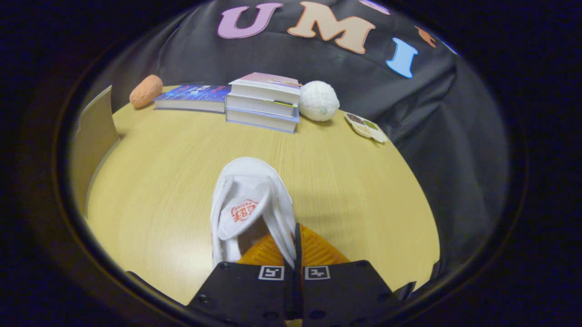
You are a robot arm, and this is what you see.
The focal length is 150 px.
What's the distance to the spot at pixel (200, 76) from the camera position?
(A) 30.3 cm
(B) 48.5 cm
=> (B)
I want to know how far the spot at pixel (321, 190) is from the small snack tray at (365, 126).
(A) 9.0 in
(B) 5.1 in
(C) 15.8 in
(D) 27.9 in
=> (C)
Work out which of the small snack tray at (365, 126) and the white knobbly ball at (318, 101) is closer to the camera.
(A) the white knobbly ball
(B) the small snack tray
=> (A)
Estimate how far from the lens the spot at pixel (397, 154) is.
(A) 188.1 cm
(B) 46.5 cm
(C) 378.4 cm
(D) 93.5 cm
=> (B)
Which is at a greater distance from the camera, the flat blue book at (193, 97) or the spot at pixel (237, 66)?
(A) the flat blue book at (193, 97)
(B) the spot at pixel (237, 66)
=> (B)
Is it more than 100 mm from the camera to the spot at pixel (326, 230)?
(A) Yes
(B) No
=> (A)
